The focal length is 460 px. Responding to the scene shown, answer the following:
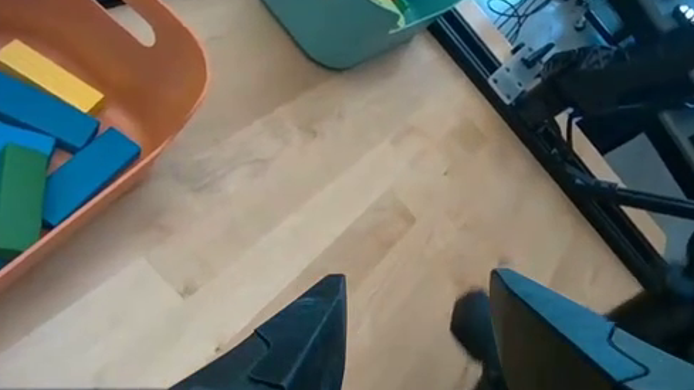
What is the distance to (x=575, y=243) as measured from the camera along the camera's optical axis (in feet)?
2.164

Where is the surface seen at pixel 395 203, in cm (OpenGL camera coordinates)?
(5.4, -1.0, -51.2)

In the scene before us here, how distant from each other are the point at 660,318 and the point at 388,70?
43.5 cm

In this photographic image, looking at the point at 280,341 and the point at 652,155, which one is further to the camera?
the point at 652,155

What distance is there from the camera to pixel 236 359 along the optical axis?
6.5 centimetres

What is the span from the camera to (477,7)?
79.2cm

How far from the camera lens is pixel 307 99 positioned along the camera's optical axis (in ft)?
1.682

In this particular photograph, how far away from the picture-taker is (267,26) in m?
0.531

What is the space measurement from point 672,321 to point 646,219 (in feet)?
2.077

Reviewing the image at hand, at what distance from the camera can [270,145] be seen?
46.1cm

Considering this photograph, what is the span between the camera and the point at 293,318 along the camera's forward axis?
0.079 meters

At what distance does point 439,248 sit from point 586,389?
460 millimetres

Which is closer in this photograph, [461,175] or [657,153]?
[461,175]

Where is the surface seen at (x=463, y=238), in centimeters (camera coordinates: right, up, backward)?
(13.9, -5.3, -54.2)

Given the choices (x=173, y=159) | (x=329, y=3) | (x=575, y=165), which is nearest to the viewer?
(x=173, y=159)

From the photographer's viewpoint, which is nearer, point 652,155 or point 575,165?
point 575,165

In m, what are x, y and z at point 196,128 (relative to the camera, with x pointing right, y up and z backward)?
(-0.136, 0.060, -0.428)

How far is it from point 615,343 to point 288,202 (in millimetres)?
389

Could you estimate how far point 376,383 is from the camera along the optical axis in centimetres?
40.5

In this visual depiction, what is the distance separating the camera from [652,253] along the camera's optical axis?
736mm

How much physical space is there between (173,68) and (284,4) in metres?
0.224

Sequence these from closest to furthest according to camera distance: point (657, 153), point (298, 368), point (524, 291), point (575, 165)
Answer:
point (298, 368) < point (524, 291) < point (575, 165) < point (657, 153)

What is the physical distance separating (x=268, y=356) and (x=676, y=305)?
1.000ft
